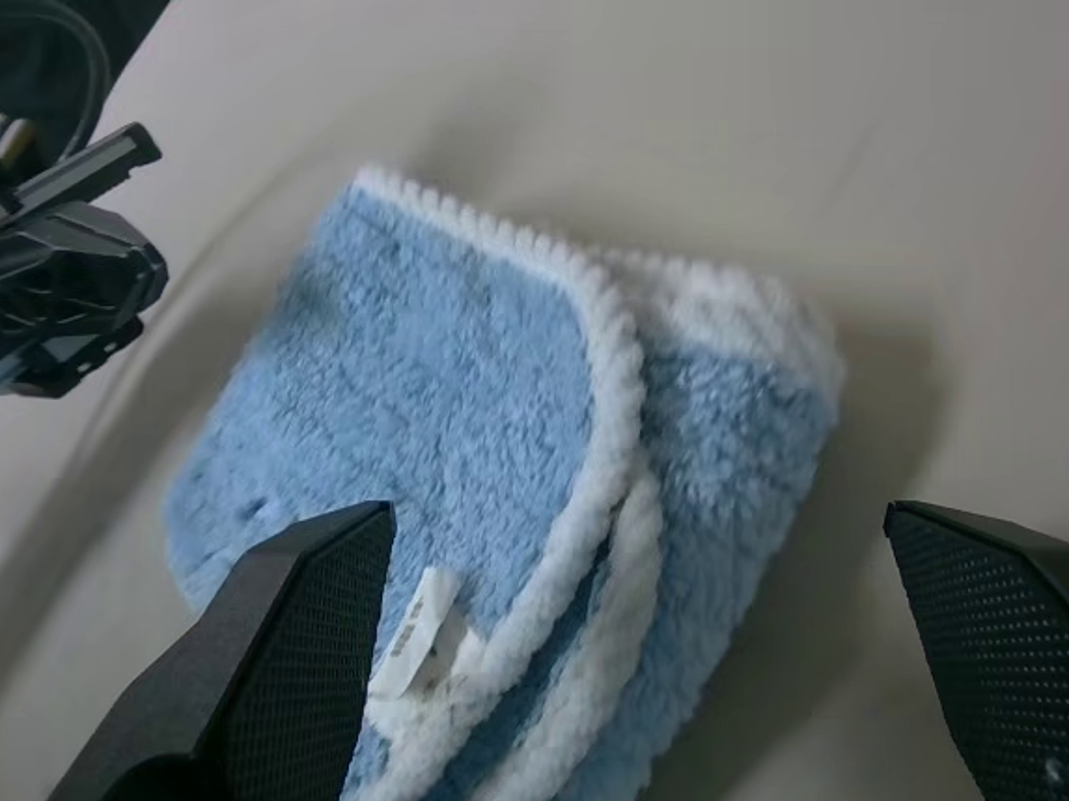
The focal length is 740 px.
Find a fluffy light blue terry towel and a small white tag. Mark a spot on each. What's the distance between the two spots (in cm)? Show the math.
Fluffy light blue terry towel: pixel (592, 428), depth ≈ 12.2 cm
Small white tag: pixel (437, 587), depth ≈ 13.6 cm
Offset across the image ≈ 4.0 cm
Depth offset = 13.6 - 12.2 = 1.4 cm
Total distance = √(offset across the image² + depth offset²) = √(4.0² + 1.4²) = 4.2 cm
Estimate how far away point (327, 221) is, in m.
0.210
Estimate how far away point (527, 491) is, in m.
0.134
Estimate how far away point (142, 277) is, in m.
0.222
